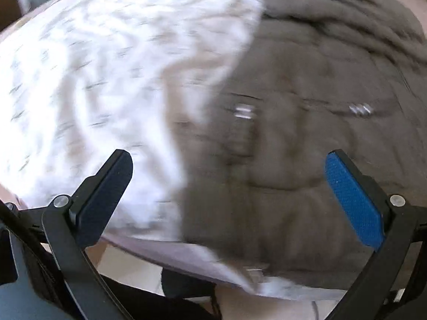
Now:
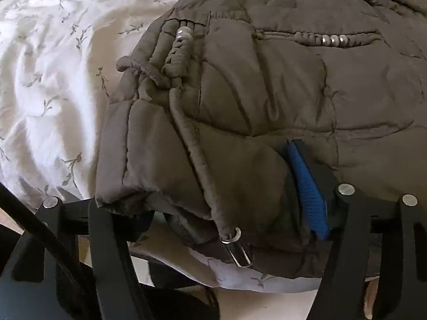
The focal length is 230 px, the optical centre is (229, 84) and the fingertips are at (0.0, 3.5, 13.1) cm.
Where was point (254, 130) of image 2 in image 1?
[297, 186]
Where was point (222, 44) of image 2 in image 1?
[275, 121]
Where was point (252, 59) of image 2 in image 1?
[298, 132]
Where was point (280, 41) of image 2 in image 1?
[318, 111]
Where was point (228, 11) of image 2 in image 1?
[277, 82]
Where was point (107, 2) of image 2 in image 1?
[165, 47]
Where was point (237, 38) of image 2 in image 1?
[287, 113]
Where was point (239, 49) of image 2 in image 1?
[288, 124]
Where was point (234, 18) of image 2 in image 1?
[283, 90]
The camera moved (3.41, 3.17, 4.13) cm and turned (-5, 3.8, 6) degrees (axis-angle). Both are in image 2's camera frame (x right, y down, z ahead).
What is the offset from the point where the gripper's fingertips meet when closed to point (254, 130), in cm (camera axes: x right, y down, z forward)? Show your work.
Same point in image 1: (297, 186)
Lens distortion: too large to triangulate
Depth: about 11.3 cm
Right of the camera = (x - centre x) * depth / focal length = (254 - 229) * 11.3 / 230 = 1.2 cm
Down from the camera = (y - centre y) * depth / focal length = (130 - 84) * 11.3 / 230 = 2.3 cm
From the fingertips = (right, down, depth) - fingertips = (1.2, 2.3, 11.3) - (0.0, 3.5, 13.1) = (1.2, -1.2, -1.8) cm
Is that point where the fingertips would close? maybe
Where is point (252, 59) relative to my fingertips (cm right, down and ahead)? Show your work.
Same point in image 1: (298, 132)
Lens distortion: small
With the camera's turn undone = (298, 132) rotated by (5, -3.8, -6) degrees = (284, 104)
Disparity in y = 104 - 59 = 45 px
Pixels from centre = 104 - 84 = 20 px
Depth = (focal length * move down - pixels from centre * move ahead) / disparity = (230 * 3.17 - 20 * 4.13) / 45 = (729.1 - 82.6) / 45 = 646.5 / 45 = 14.4 cm
Right of the camera = (x - centre x) * depth / focal length = (252 - 229) * 14.4 / 230 = 1.4 cm
Down from the camera = (y - centre y) * depth / focal length = (59 - 84) * 14.4 / 230 = -1.6 cm
From the fingertips = (right, down, depth) - fingertips = (1.4, -1.6, 14.4) - (0.0, 3.5, 13.1) = (1.4, -5.1, 1.3) cm
Is that point where the fingertips would close? no
